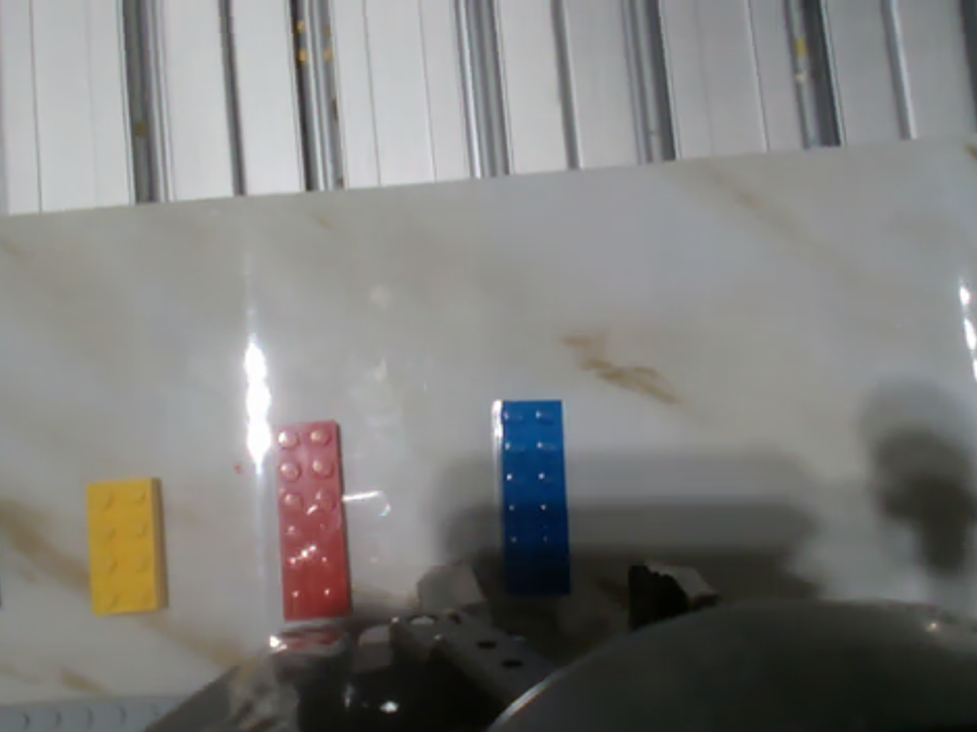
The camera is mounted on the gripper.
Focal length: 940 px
(1) Can you estimate how wide the blue brick at (533, 475) actually is?
Solution: I'd put it at 1.6 cm.
(2) Next, the distance between the yellow brick at (125, 533) and the blue brick at (533, 475).
Solution: About 10.2 cm.
(3) Looking at the picture, what's the actual width of the yellow brick at (125, 533)?
Solution: About 1.8 cm.
(4) How much length does the blue brick at (533, 475) have?
Solution: 4.8 cm.
